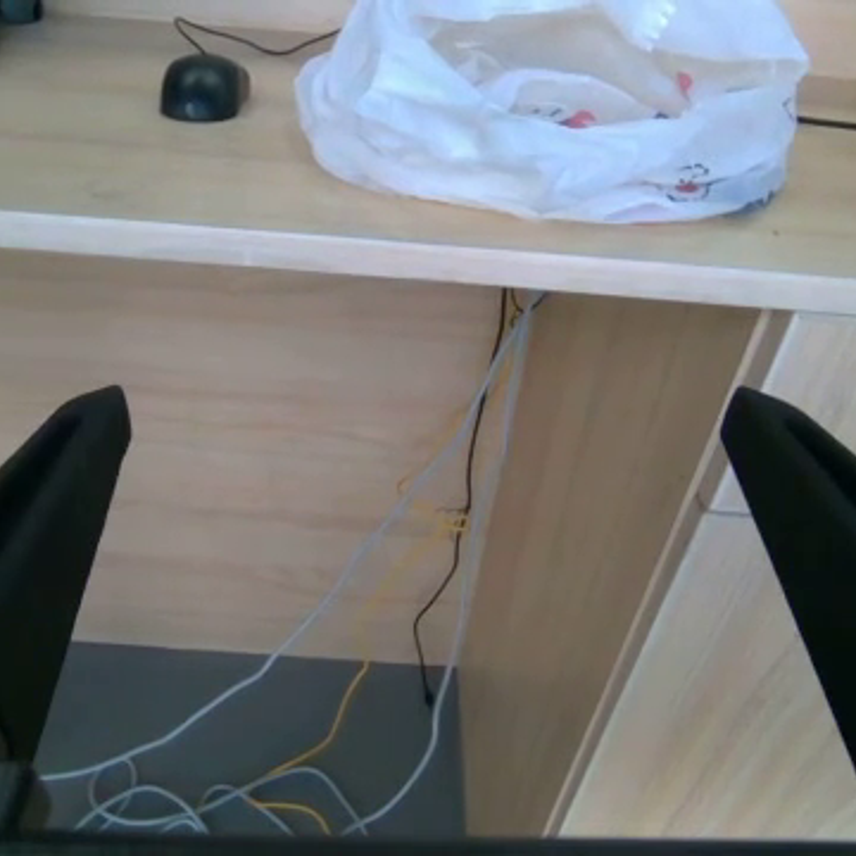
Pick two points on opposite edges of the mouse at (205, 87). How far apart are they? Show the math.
Physical size ≈ 5.7 cm
Edge pixels: (162, 83), (248, 92)
Size in pixels = √((248 − 162)² + (92 − 83)²) = 86 px
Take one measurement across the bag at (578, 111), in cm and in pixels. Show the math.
Physical size ≈ 30.2 cm
Edge pixels: (300, 111), (792, 111)
Size in pixels = 792 − 300 = 492 px
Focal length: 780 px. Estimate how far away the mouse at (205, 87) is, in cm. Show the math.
Distance = focal length × physical size / size in pixels = 780 × 5.7 / 86 = 51.7 cm
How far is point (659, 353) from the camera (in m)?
0.542
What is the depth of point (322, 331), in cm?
96.1
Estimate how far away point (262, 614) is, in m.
1.286
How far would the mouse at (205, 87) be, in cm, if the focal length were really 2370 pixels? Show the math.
Distance = focal length × physical size / size in pixels = 2370 × 5.7 / 86 = 157.1 cm
